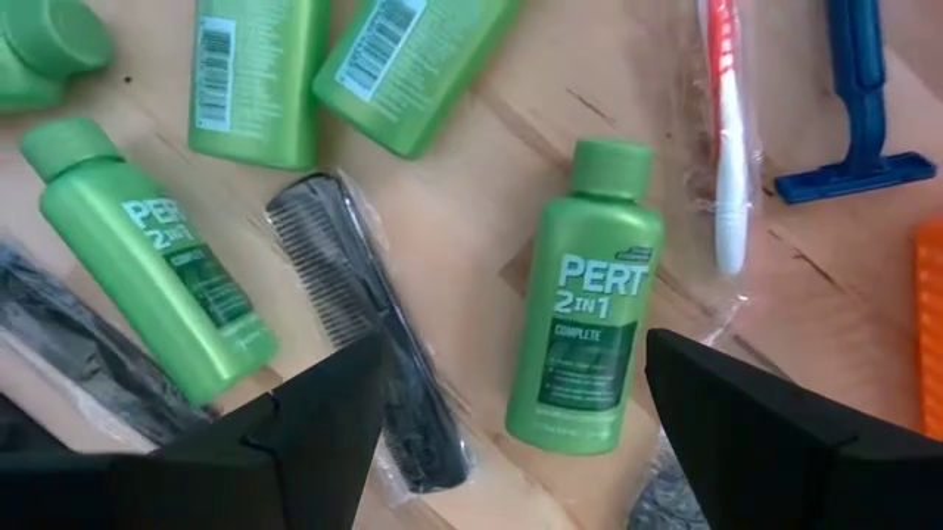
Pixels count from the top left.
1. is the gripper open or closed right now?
It's open
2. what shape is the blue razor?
It's roughly T-shaped, with a long handle and a wide head across the end.
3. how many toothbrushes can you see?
Just one
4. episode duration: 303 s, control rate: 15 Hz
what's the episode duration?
303 s
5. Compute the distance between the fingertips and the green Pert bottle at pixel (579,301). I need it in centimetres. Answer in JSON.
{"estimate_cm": 4}
